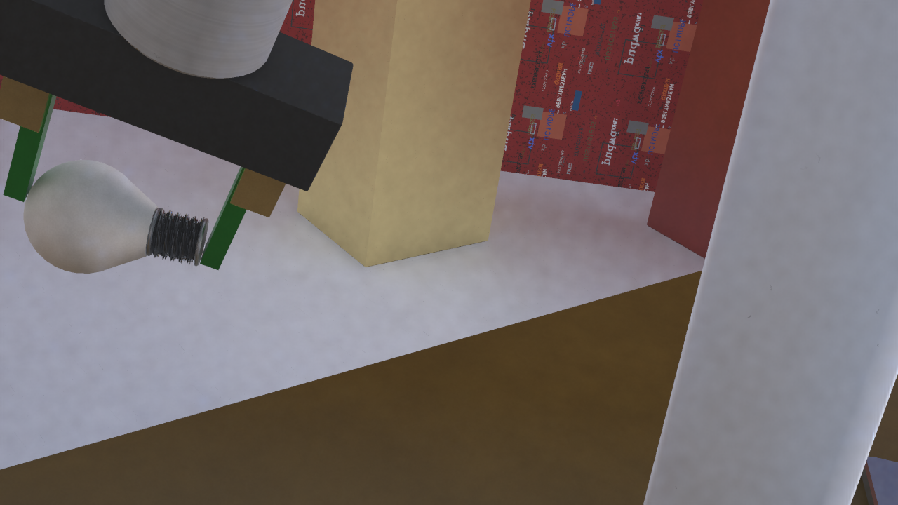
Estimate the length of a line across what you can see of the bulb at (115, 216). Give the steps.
Actual size ~ 4.8 cm
Edges: (115, 169), (115, 266)
Size in pixels = 266 - 169 = 97 px
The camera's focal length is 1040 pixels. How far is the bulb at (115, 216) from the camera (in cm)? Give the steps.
Distance = focal length * actual size / size in pixels = 1040 * 4.8 / 97 = 51.5 cm
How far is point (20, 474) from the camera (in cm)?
68.4
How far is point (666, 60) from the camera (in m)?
2.912
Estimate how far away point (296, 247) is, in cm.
245.7
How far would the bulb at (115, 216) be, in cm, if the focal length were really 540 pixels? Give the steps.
Distance = focal length * actual size / size in pixels = 540 * 4.8 / 97 = 26.7 cm
